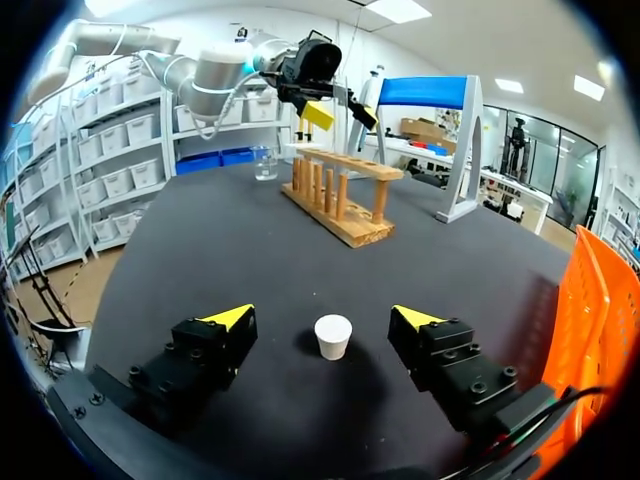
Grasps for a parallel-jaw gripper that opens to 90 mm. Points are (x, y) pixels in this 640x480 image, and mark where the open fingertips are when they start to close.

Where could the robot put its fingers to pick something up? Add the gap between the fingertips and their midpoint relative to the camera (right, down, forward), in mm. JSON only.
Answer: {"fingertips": [[299, 340], [363, 346]], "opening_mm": 42, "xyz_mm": [5, 71, 122]}

